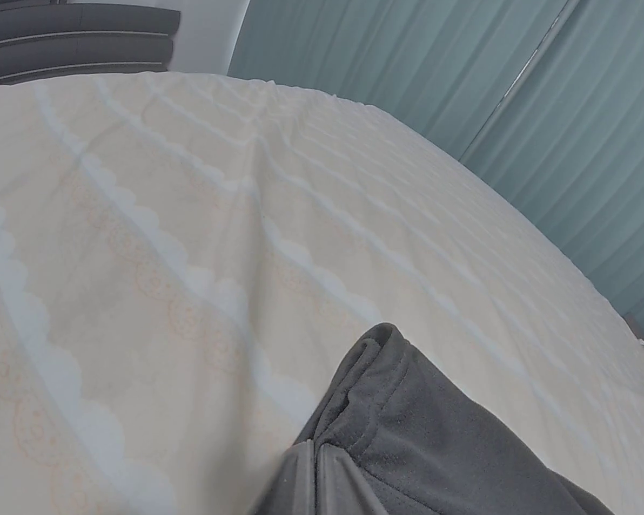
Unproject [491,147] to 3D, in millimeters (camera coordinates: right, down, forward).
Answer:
(815, -559, 1233)

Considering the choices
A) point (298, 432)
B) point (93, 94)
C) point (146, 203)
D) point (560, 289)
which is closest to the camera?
point (298, 432)

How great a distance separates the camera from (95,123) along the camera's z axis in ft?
0.715

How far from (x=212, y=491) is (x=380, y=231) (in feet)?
0.763

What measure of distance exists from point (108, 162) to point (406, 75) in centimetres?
155.2

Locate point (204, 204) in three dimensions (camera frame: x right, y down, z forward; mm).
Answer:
(-80, -38, 185)

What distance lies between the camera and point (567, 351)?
278mm

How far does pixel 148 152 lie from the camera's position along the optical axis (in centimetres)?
21.0

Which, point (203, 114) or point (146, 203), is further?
point (203, 114)

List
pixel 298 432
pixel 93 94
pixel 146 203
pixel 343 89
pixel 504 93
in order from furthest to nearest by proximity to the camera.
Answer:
pixel 343 89
pixel 504 93
pixel 93 94
pixel 146 203
pixel 298 432

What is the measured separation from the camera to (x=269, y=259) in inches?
6.72

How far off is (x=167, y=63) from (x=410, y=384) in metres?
2.154

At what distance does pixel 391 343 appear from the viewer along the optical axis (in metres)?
0.137

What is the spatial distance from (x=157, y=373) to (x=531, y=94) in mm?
1622

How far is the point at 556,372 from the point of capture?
22.8 centimetres

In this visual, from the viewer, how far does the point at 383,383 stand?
12.0 centimetres

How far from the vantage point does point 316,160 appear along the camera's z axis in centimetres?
33.0

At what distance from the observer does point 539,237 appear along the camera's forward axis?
31.65 inches

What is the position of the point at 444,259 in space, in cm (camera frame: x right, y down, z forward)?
(12.6, 0.0, 27.8)

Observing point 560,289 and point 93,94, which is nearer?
point 93,94

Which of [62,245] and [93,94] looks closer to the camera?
[62,245]

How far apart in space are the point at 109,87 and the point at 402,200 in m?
0.410

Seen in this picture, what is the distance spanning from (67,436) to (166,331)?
0.190ft
